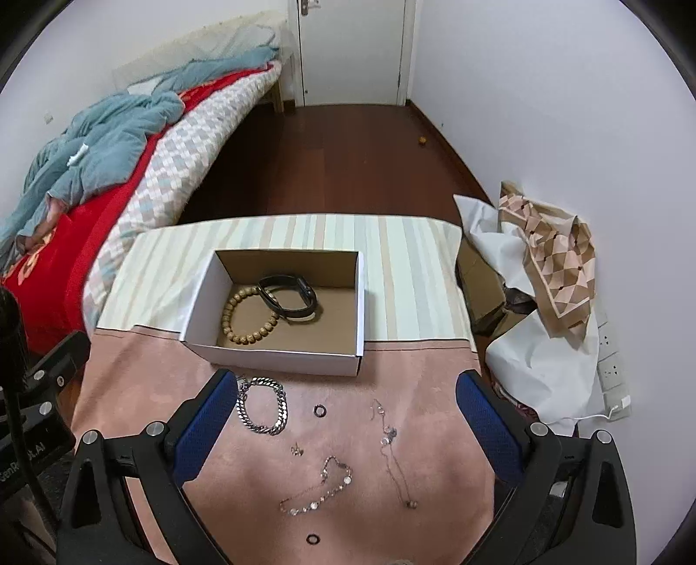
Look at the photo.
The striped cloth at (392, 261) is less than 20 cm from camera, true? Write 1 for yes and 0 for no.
0

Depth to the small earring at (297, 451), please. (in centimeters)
about 24.1 cm

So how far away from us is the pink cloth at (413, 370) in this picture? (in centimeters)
about 29.0 cm

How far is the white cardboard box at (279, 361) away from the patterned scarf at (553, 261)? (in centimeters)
about 73.0 cm

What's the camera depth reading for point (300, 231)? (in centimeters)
about 40.0 cm

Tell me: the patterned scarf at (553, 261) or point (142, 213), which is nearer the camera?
point (142, 213)

